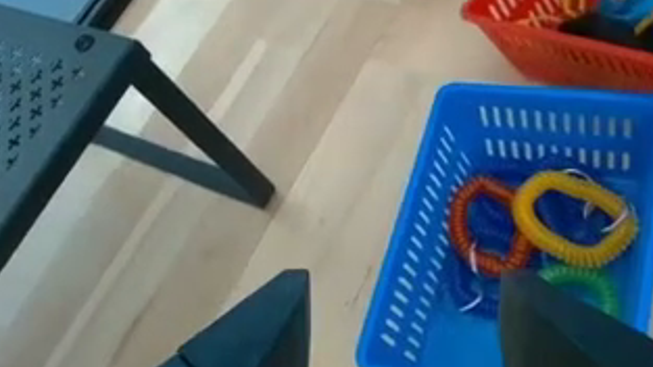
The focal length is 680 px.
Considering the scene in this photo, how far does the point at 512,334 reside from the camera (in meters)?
0.10

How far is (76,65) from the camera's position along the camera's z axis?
0.31 m

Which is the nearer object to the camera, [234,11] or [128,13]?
[234,11]

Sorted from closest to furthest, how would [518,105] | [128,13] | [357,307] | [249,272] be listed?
1. [518,105]
2. [357,307]
3. [249,272]
4. [128,13]

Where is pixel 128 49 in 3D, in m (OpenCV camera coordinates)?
(-0.087, -0.059, 0.299)

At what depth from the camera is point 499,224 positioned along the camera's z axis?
1.150 ft

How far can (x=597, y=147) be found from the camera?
13.32 inches

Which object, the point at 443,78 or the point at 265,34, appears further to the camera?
the point at 265,34

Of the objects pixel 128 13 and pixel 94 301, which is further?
pixel 128 13

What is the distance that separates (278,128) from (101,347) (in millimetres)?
178

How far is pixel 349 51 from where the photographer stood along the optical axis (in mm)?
463

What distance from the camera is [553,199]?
0.34m

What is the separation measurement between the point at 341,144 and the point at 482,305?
0.14 meters

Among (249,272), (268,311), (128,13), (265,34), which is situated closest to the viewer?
(268,311)

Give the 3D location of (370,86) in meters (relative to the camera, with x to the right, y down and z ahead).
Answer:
(0.029, -0.063, 0.441)

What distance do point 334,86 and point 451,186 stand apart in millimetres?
131

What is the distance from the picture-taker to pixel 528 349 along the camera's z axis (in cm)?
9.1

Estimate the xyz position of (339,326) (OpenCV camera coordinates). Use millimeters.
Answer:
(7, 78, 369)

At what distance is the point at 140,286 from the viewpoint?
0.43 m

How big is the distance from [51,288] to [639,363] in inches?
17.48

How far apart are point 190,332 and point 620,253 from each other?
0.24 m

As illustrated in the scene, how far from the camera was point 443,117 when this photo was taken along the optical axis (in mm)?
349

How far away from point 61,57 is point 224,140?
0.304 feet
